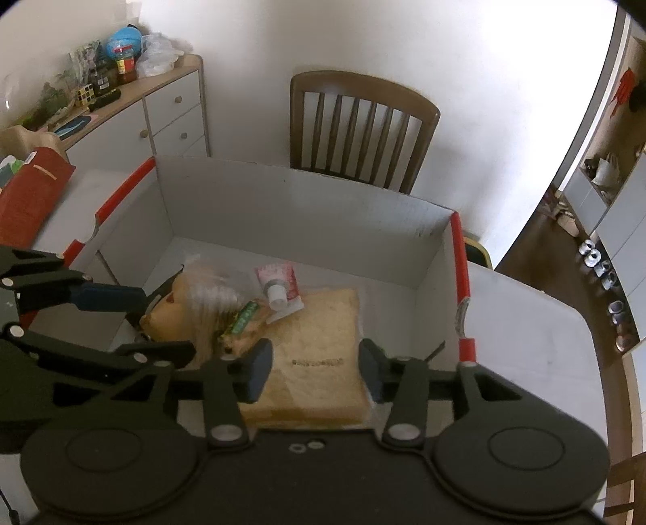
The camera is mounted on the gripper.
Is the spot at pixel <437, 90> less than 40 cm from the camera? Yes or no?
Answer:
No
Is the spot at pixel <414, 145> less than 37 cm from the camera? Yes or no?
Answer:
No
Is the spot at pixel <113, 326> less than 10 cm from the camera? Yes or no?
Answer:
No
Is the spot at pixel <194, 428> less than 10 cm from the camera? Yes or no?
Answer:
No
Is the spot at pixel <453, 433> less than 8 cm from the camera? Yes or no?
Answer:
Yes
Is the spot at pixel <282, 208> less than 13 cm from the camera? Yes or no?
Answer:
No
